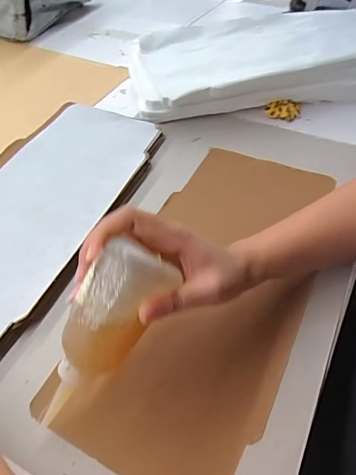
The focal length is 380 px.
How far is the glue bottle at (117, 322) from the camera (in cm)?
28.0
